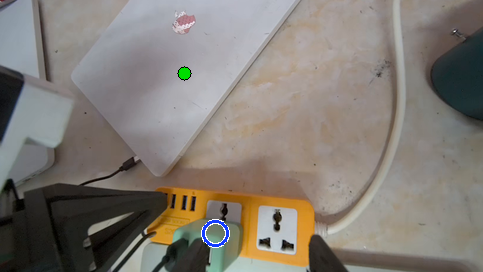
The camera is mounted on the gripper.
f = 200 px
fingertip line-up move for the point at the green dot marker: 0.087 m left / 0.048 m up
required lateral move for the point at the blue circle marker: left
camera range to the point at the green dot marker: 0.242 m
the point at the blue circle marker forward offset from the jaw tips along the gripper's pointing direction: 0.035 m
